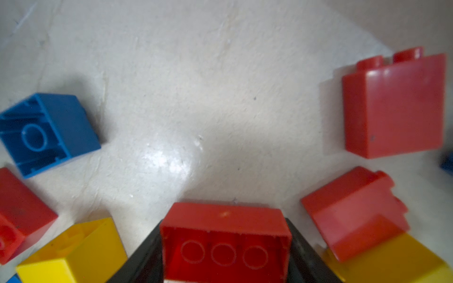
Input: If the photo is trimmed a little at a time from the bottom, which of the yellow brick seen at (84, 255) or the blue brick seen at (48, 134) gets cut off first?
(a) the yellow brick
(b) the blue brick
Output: a
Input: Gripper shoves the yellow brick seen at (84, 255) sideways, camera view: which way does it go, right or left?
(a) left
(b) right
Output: a
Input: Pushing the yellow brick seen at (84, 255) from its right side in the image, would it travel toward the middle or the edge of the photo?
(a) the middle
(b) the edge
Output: b
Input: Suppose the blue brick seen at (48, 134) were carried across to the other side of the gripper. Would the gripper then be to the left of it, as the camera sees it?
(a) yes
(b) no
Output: a
